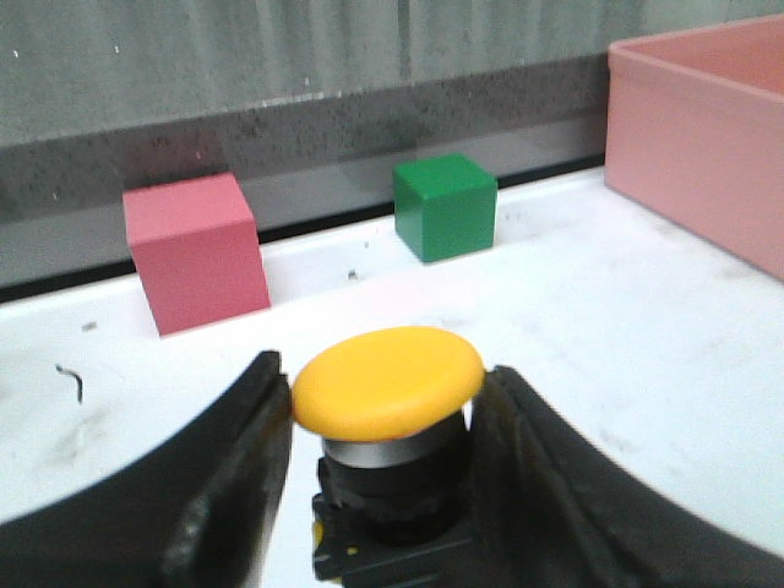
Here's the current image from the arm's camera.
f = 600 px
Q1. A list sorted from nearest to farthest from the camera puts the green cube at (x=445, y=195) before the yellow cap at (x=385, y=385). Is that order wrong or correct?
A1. wrong

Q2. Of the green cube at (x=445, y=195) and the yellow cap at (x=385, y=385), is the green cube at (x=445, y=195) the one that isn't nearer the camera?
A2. yes

